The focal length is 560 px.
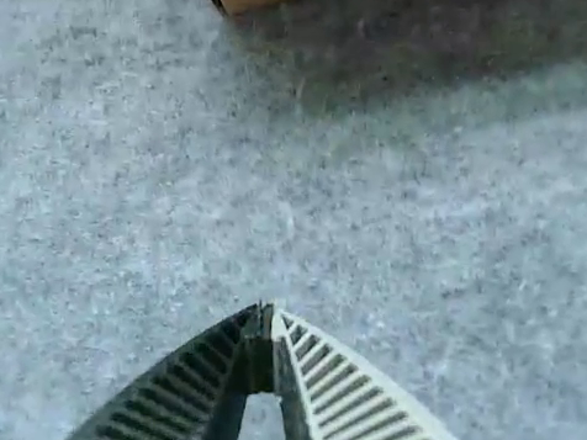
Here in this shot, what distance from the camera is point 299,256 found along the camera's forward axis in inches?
5.42

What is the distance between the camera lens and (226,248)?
0.459ft

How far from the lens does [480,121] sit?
139mm

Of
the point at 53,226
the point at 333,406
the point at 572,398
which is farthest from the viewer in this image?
the point at 53,226

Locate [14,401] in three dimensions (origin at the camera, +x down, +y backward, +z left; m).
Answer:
(0.046, -0.138, 0.070)

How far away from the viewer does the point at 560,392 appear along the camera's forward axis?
0.412 feet

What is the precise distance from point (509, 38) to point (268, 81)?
6.2 centimetres

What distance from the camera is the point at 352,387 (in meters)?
0.092

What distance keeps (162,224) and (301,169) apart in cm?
3.9

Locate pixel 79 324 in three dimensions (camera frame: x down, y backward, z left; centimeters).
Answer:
(2.7, -14.0, 5.4)

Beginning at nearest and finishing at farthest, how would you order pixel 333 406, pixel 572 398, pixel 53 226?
1. pixel 333 406
2. pixel 572 398
3. pixel 53 226

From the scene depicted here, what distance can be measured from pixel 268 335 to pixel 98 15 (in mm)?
104

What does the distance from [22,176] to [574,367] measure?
0.145 metres

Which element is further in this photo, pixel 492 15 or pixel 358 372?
pixel 492 15

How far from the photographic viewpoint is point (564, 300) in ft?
0.424

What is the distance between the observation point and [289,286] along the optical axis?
5.37 inches

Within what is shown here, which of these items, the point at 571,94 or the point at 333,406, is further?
the point at 571,94

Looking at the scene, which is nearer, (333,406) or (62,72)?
(333,406)

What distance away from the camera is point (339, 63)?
14.6cm

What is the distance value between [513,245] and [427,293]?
0.023 m

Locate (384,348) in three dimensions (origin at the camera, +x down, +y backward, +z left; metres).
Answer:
(0.030, -0.131, -0.021)

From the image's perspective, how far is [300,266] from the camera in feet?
0.450

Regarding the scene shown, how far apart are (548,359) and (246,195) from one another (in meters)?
0.081
